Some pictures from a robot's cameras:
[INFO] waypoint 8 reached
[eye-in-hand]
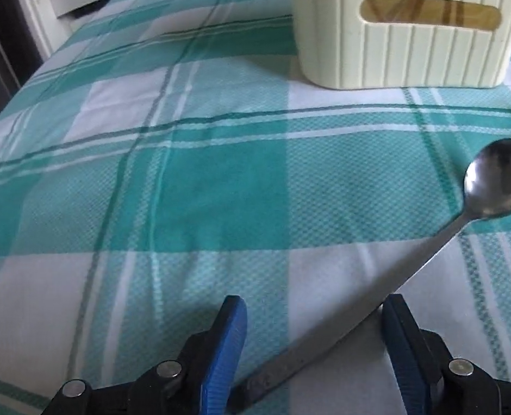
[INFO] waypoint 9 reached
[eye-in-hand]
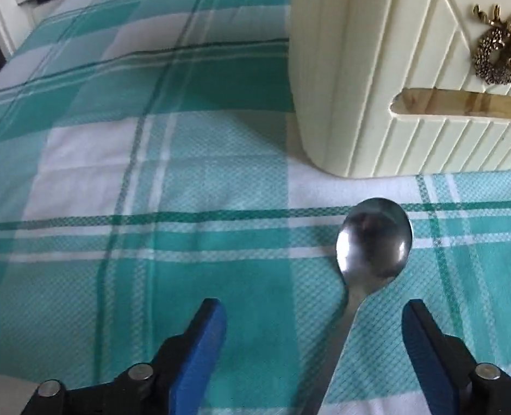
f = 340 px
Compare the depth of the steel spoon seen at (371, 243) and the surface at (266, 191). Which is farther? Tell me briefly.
The surface at (266, 191).

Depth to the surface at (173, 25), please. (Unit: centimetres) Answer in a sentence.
That's 29.7 cm.

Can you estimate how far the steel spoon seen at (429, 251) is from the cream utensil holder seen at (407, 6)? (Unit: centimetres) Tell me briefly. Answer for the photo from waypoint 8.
About 14.0 cm apart.

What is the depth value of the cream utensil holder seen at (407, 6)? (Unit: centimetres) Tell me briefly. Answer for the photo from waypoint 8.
Maybe 15.5 cm.

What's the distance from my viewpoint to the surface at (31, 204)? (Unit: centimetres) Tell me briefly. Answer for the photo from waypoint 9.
Close to 19.1 cm.

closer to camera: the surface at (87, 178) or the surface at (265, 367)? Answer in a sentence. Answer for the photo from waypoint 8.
The surface at (265, 367) is in front.

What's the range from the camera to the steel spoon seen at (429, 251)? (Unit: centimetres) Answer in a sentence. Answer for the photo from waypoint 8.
I'd say 12.6 cm.

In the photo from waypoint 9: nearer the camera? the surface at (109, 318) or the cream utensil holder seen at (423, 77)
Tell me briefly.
the cream utensil holder seen at (423, 77)

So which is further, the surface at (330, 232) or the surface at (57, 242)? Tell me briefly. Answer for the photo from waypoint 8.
Looks like the surface at (57, 242).

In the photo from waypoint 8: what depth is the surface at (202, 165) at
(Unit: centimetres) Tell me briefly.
About 18.1 cm from the camera.

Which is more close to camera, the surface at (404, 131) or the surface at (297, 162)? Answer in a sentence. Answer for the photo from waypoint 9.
The surface at (404, 131) is nearer the lens.

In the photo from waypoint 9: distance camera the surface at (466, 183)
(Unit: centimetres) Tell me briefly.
17.8 cm from the camera.

